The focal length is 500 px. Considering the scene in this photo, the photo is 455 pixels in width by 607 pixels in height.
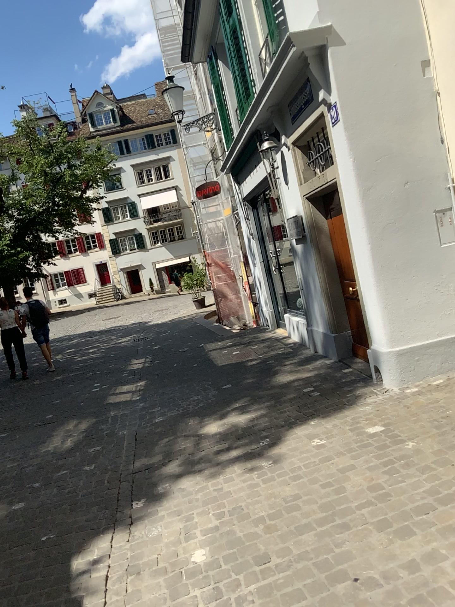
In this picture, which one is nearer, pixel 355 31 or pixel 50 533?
pixel 50 533

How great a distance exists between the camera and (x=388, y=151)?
4191mm

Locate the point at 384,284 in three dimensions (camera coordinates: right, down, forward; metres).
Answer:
(1.32, -0.15, 4.27)

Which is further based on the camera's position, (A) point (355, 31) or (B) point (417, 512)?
(A) point (355, 31)

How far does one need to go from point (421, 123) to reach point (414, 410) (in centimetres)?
234

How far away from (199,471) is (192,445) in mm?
588

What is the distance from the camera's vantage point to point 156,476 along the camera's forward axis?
370 cm

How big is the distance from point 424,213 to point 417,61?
1.24m

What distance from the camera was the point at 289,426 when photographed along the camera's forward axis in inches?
157

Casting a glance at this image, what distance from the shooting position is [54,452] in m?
4.78

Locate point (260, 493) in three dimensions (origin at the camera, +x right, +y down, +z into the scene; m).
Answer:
(0.19, 1.14, 3.01)

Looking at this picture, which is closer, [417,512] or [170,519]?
[417,512]

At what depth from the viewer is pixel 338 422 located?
3809 mm

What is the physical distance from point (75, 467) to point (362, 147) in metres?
3.61

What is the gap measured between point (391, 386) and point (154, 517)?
2317 millimetres

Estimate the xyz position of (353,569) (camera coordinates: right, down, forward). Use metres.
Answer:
(0.53, 1.13, 2.13)

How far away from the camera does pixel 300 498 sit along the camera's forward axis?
281 centimetres

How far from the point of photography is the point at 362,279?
14.2 feet

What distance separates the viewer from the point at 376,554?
2182 millimetres

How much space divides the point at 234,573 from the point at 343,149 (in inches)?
128

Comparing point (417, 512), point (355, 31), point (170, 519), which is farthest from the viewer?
point (355, 31)

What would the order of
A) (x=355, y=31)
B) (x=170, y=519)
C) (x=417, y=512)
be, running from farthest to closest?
(x=355, y=31)
(x=170, y=519)
(x=417, y=512)

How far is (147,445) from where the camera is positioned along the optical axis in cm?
443
